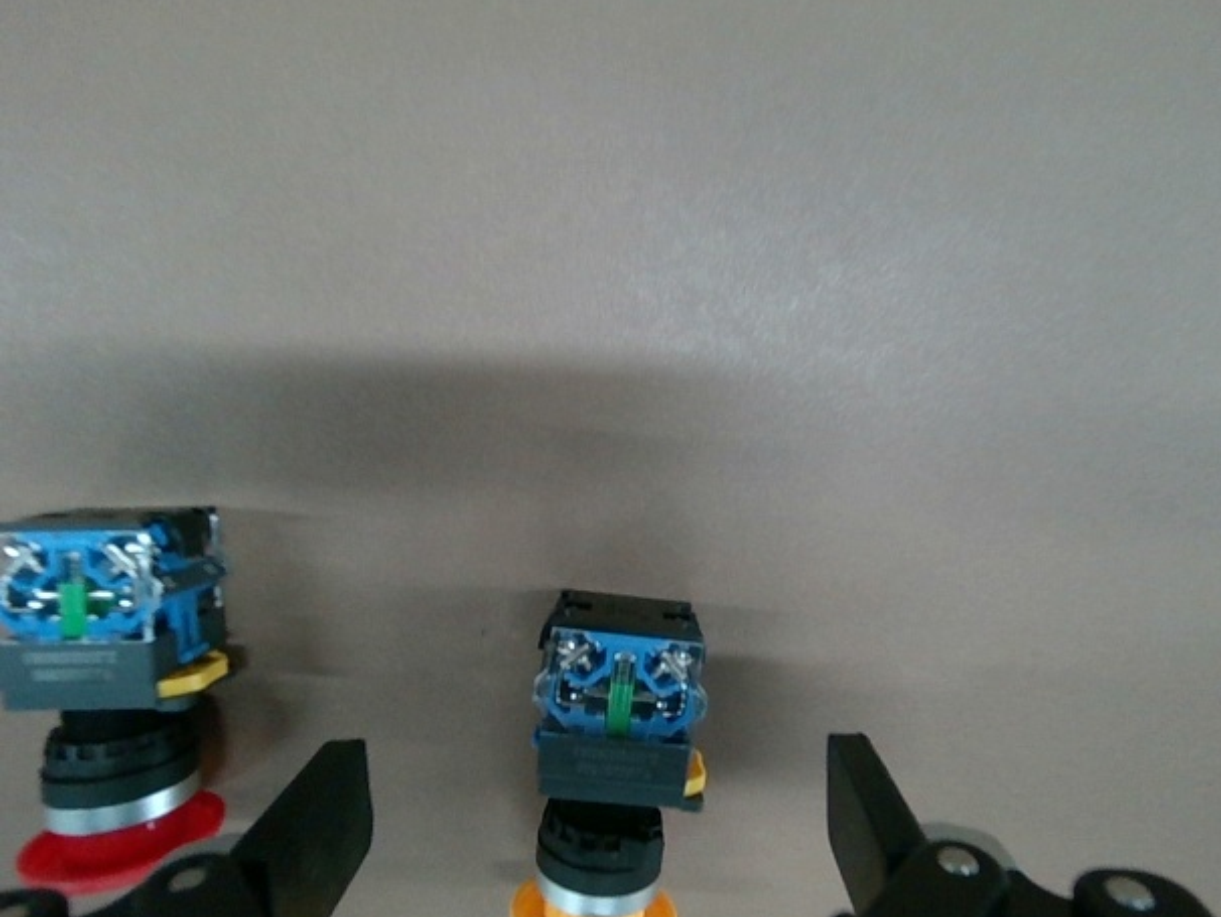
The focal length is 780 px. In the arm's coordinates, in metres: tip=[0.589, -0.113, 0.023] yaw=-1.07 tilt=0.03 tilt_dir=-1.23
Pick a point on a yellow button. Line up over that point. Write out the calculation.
Yellow button: at (615, 764)
Where the gripper would land: (599, 729)
Gap right in the picture ≈ 0.004 m
Gap up in the picture ≈ -0.008 m
Picture right, in the arm's axes = (cos(yaw), sin(yaw)) = (cos(-1.07), sin(-1.07)) = (0.480, -0.877)
Picture up, in the arm's axes = (-sin(yaw), cos(yaw)) = (0.877, 0.480)
Move = gap right * picture right + gap up * picture up = 0.004 * (0.480, -0.877) + (-0.008) * (0.877, 0.480) = (-0.005, -0.007) m
Goal = tip + move = (0.589, -0.113) + (-0.005, -0.007) = (0.584, -0.120) m
Distance to move = sqrt((-0.005)^2 + (-0.007)^2) = 0.009 m
Lined up before the move (within 0.02 m)? 0.009 < 0.02, so yes
